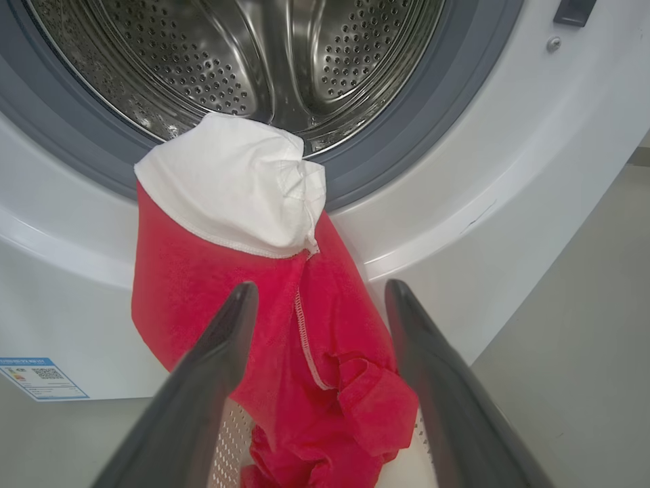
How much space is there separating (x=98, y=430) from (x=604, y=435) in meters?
0.724

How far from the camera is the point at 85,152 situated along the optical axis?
0.233 meters

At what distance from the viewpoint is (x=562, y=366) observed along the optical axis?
563mm

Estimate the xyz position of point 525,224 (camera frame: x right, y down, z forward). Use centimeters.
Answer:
(16.5, -1.6, 27.0)

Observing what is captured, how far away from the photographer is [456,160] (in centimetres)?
24.9

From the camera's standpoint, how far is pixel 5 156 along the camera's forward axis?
0.212m

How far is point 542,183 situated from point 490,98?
77 millimetres

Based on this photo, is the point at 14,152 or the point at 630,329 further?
the point at 630,329

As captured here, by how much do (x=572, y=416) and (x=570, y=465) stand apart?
83 mm

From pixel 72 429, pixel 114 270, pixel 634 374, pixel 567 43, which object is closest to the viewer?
pixel 567 43

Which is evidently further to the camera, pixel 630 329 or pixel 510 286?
pixel 630 329

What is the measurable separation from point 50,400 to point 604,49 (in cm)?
62.9

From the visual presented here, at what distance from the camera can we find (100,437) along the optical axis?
1.235ft

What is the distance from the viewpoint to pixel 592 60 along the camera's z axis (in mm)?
199

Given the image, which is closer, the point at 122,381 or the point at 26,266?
the point at 26,266

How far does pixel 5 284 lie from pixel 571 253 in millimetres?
1030

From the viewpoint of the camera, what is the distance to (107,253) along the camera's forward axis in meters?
0.271

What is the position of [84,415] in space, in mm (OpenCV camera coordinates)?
(-303, 216, 391)

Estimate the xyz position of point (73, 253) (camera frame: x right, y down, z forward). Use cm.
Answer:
(-20.3, 0.7, 25.9)

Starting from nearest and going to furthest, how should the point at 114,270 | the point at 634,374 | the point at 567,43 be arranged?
1. the point at 567,43
2. the point at 114,270
3. the point at 634,374

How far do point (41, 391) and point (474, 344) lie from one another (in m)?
0.509

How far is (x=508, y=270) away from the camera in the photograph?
29.8 cm

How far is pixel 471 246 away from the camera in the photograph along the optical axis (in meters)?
0.289
